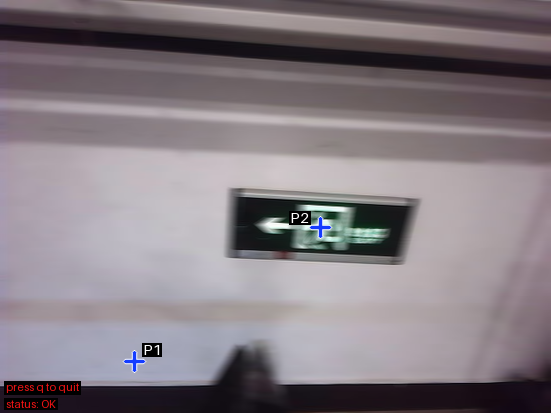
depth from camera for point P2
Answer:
81.3 cm
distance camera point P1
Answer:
94.7 cm
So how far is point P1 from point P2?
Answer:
56.2 cm
